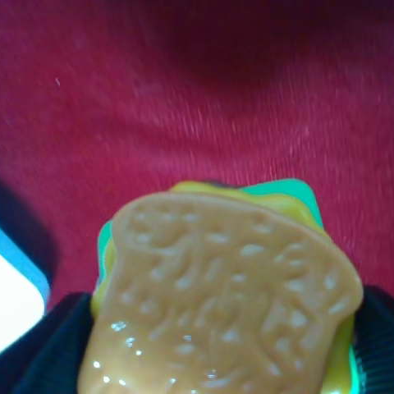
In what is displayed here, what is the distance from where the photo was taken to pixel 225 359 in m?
0.087

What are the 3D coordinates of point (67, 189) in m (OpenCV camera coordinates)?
(-0.057, -0.003, 0.222)

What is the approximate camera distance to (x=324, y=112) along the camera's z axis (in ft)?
0.704

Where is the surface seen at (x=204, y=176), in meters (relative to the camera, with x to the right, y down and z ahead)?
(0.003, -0.009, 0.222)

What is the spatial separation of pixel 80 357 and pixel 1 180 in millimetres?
146

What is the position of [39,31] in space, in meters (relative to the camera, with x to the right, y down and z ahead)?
(-0.064, -0.067, 0.205)

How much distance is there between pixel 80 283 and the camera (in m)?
0.234

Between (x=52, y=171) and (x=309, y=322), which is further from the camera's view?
(x=52, y=171)

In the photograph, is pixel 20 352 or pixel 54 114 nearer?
pixel 20 352

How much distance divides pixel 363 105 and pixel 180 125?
0.258 feet

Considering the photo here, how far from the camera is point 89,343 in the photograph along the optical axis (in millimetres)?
94

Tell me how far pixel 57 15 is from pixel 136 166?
0.069 metres

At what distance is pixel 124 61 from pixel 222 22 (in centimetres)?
4.3

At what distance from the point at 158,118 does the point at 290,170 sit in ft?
0.206

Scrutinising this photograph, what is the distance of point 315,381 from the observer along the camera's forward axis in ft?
0.288

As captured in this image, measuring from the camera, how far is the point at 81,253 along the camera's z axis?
0.757 feet

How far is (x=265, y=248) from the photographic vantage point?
9.4 centimetres

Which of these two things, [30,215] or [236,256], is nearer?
[236,256]

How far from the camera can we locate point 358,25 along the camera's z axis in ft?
0.673

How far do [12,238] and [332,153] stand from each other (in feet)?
0.484

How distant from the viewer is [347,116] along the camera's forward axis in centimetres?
21.5
